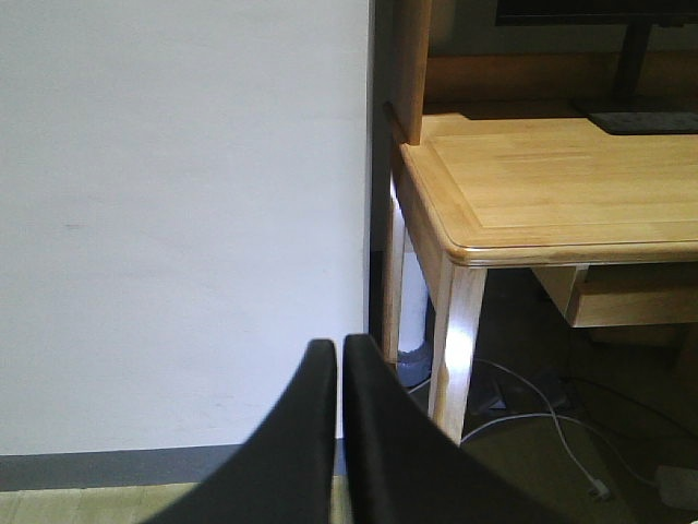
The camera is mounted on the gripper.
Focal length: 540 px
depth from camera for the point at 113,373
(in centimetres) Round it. 98 centimetres.
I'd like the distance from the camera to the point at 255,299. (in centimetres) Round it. 92 centimetres.
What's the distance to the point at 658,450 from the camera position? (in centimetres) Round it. 123 centimetres.
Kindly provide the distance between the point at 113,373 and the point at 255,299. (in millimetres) 304 millimetres.
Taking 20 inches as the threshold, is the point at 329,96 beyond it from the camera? Yes.
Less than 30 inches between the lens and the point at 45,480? No.
